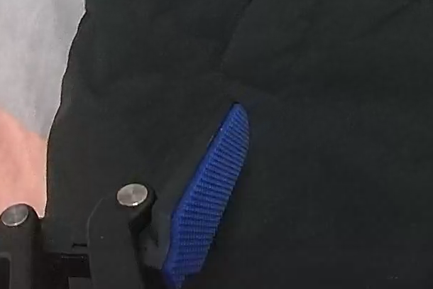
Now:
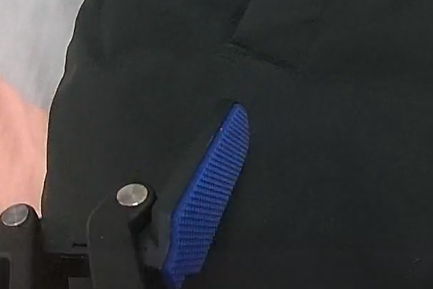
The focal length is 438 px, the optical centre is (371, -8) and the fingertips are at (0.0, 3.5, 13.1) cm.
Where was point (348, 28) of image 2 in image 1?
[332, 49]
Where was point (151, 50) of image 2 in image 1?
[140, 78]
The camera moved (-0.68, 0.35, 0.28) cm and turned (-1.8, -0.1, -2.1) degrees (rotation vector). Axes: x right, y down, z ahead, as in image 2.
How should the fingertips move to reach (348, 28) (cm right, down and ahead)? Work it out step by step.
Match in image 1: (332, 49)
Lens distortion: small
With the camera's turn undone = (332, 49) rotated by (1.8, 0.1, 2.1) degrees = (331, 34)
Disparity in x = 331 − 348 = -17 px
Pixels from centre = 331 − 371 = -40 px
Depth = (focal length × move right − pixels from centre × move ahead) ÷ disparity = (438 × (-0.68) − (-40) × 0.28) ÷ (-17) = (-297.84 − (-11.2)) ÷ (-17) = -286.64 ÷ (-17) = 16.9 cm
Right of the camera = (x − centre x) × depth ÷ focal length = (348 − 371) × 16.9 ÷ 438 = -0.9 cm
Down from the camera = (y − centre y) × depth ÷ focal length = (28 − (-8)) × 16.9 ÷ 438 = 1.4 cm
From the fingertips = (right, down, depth) − fingertips = (-0.9, 1.4, 16.9) − (0.0, 3.5, 13.1) = (-0.9, -2.1, 3.8) cm
Is that point where the fingertips would close? no
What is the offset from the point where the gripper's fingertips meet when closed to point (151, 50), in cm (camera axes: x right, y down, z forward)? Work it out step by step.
Match in image 1: (140, 78)
Lens distortion: too large to triangulate
Depth by eye ≈ 14.2 cm
Right of the camera ≈ -7.9 cm
Down from the camera ≈ 2.1 cm
From the fingertips = (right, down, depth) − fingertips = (-7.9, 2.1, 14.2) − (0.0, 3.5, 13.1) = (-7.9, -1.4, 1.1) cm
Is that point where the fingertips would close? no
